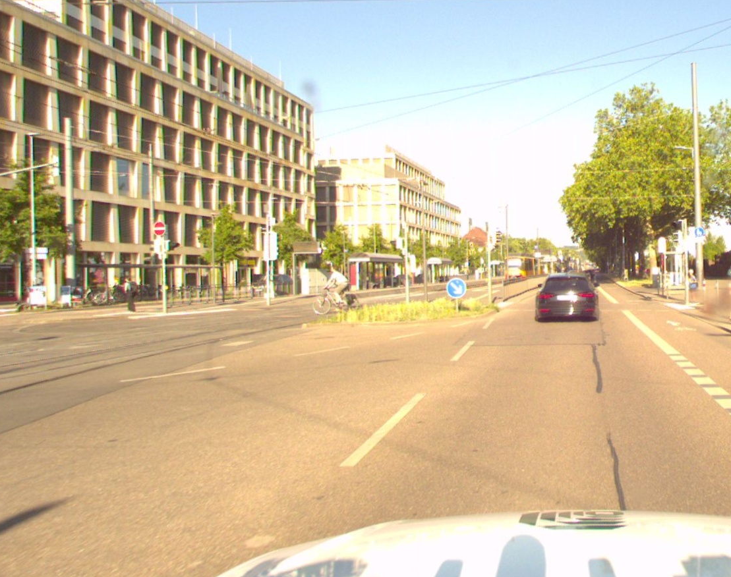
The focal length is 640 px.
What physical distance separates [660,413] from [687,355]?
185 inches

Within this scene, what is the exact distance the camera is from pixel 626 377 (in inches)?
338

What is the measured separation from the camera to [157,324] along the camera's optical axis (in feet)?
79.8

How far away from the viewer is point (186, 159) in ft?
218

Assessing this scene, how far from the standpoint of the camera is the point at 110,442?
6948mm

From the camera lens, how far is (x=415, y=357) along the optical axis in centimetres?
1187

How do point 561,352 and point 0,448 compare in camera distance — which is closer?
point 0,448

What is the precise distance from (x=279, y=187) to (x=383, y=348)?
2780 inches

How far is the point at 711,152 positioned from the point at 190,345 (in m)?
49.8

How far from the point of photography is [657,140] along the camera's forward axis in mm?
50752

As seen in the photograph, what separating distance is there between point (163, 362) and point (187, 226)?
181 ft

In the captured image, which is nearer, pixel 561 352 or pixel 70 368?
pixel 561 352

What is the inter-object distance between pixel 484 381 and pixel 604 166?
152 feet

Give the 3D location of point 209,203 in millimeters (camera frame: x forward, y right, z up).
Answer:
(69525, -13901, 8209)

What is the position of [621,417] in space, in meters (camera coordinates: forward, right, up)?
(6.29, 2.64, -1.36)

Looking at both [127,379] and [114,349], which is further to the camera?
[114,349]

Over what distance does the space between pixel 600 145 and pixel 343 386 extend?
176 ft

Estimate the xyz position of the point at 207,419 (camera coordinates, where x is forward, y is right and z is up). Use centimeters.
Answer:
(762, -152, -136)

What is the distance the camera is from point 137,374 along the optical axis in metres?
11.4

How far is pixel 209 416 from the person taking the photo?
7.81m

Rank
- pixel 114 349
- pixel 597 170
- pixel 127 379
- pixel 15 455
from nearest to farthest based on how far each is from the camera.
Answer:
pixel 15 455 → pixel 127 379 → pixel 114 349 → pixel 597 170

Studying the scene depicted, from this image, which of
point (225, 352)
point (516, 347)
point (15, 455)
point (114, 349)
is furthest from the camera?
point (114, 349)

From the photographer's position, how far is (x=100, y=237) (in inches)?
2222
